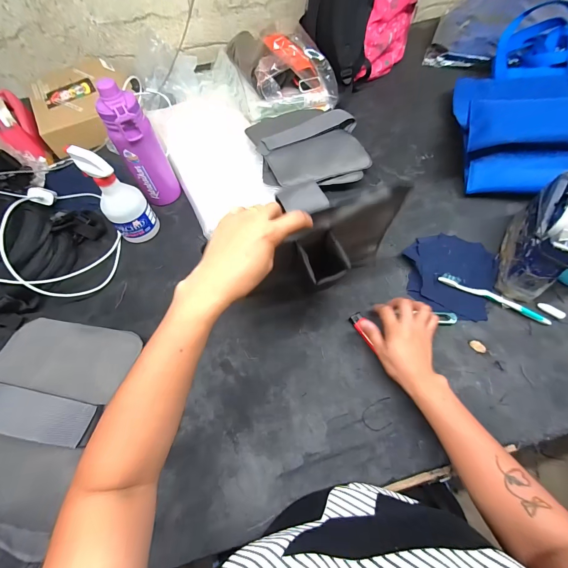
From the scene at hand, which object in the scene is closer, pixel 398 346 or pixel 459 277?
pixel 398 346

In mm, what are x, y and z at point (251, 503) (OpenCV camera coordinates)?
(-43, 287, 380)

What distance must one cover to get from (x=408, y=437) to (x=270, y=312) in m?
0.276

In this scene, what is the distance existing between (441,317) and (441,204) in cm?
26.9

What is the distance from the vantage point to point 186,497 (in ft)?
1.275

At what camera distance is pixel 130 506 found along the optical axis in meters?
0.246

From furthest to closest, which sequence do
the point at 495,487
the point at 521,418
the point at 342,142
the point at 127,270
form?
the point at 342,142 > the point at 127,270 > the point at 521,418 > the point at 495,487

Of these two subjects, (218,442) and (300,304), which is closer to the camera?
(218,442)

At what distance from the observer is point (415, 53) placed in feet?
2.914

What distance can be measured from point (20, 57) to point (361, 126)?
40.58 inches

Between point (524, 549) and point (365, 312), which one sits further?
point (365, 312)

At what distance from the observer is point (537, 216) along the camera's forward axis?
48.0 cm

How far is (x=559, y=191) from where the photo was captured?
1.565 ft

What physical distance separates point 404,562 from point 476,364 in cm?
34.1

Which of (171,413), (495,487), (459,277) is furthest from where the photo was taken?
(459,277)

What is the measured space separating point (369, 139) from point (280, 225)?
0.571 meters

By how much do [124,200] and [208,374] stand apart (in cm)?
35.0

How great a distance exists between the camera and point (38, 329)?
462mm

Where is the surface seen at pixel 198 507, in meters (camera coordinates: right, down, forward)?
(-0.113, 0.293, 0.381)

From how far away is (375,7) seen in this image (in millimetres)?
712

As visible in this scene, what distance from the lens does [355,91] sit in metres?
0.830

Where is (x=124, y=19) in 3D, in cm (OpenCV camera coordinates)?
(-46.5, -76.9, 84.7)

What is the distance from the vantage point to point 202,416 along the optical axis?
44.2 cm
